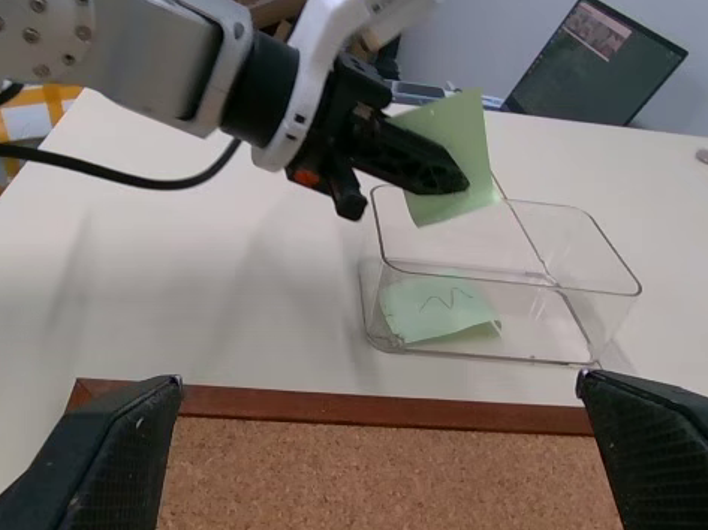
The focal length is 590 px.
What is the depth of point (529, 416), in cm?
29.6
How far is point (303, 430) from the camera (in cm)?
27.0
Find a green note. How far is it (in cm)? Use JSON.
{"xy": [428, 307], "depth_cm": 33.6}
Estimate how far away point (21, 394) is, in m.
0.287
